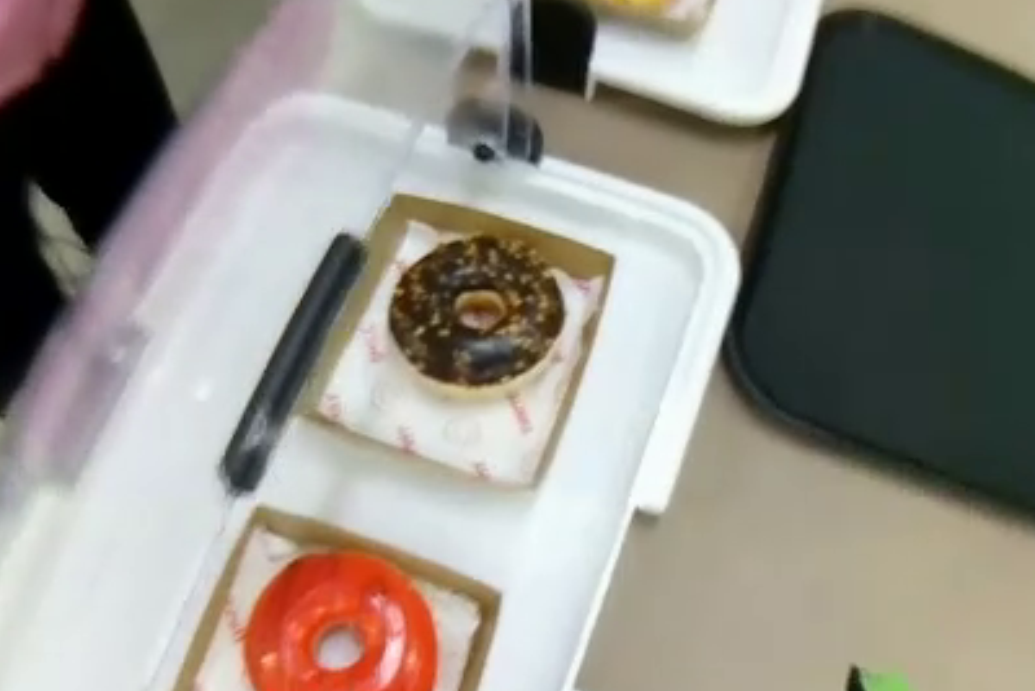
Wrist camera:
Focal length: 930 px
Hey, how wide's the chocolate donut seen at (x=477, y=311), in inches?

I'd say 3.5 in.

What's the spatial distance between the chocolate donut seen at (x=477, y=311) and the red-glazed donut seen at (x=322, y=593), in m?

It comes to 0.172 m.

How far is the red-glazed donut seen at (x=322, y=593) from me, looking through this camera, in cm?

Close to 42.2 cm.

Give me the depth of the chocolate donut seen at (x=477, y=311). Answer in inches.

Depth: 19.4 in.

